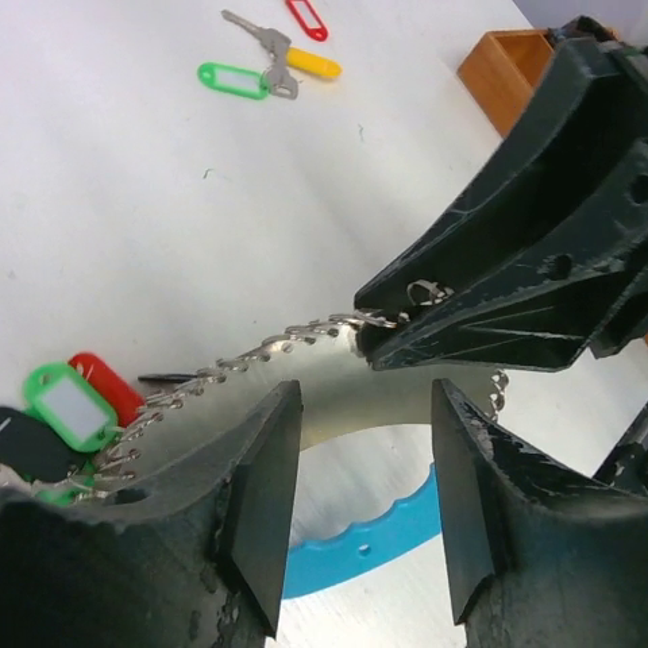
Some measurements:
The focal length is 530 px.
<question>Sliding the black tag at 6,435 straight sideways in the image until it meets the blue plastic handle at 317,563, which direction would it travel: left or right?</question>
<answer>right</answer>
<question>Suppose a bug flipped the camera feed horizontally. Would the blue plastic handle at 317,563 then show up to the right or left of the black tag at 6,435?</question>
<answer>left</answer>
